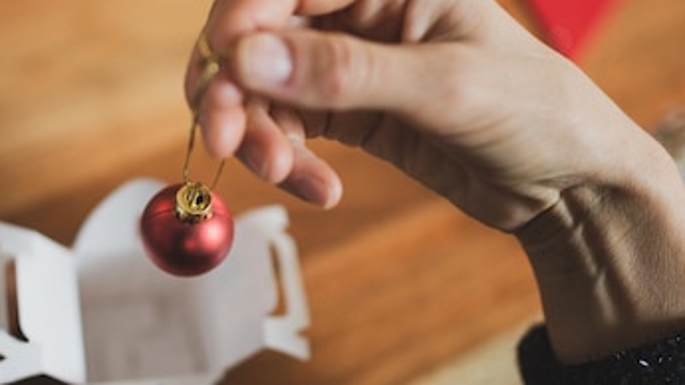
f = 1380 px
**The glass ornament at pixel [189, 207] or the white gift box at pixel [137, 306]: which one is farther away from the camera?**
For the glass ornament at pixel [189, 207] versus the white gift box at pixel [137, 306], the deeper object is the white gift box.

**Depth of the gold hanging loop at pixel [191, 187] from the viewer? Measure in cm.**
The camera is separated from the gold hanging loop at pixel [191, 187] by 43.6 cm.

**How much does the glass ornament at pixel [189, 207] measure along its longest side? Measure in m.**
The longest visible dimension of the glass ornament at pixel [189, 207] is 0.076 m.

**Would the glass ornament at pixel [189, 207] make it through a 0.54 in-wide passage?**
No.

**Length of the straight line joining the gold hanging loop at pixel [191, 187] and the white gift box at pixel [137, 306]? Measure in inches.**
Measured in 3D, the distance from the gold hanging loop at pixel [191, 187] to the white gift box at pixel [137, 306] is 3.6 in.

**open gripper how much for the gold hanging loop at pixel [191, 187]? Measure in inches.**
Side to side, the width of the gold hanging loop at pixel [191, 187] is about 0.5 in.

